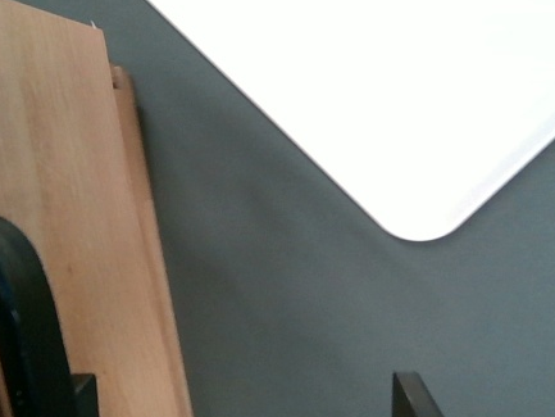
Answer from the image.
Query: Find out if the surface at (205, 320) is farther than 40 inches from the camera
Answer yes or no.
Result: No.
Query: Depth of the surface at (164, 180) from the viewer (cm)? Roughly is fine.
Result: 39 centimeters.
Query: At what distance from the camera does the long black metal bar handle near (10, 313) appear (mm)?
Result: 104 millimeters.
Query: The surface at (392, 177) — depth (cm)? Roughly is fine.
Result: 34 centimeters.
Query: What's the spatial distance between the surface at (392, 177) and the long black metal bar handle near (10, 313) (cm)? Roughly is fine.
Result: 27 centimeters.
